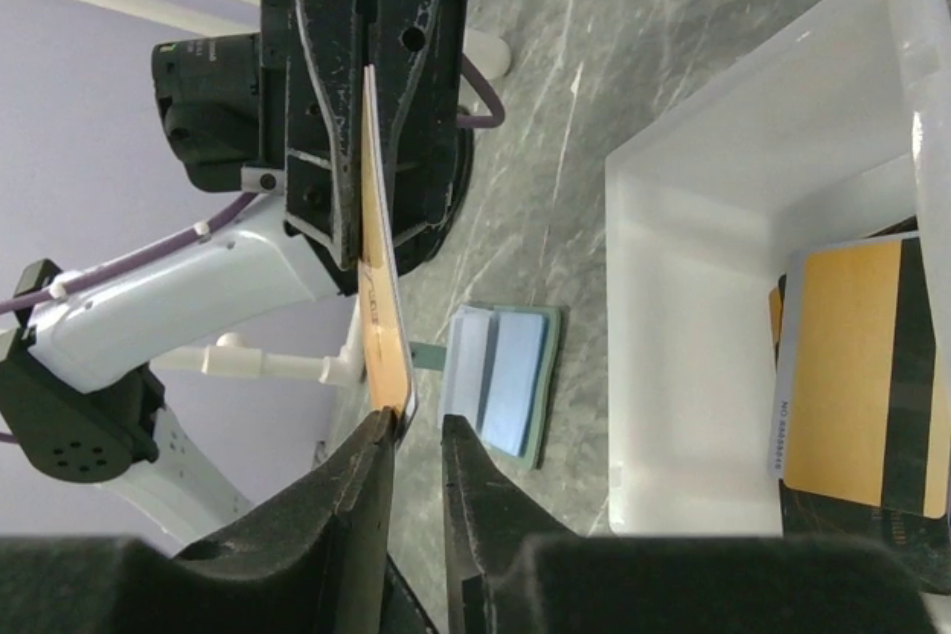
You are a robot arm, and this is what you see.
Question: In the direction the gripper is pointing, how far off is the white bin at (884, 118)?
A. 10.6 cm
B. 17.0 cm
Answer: A

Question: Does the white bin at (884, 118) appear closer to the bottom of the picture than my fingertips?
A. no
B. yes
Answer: A

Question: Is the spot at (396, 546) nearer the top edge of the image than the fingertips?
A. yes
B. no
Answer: B

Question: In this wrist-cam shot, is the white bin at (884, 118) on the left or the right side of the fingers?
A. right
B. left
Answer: A

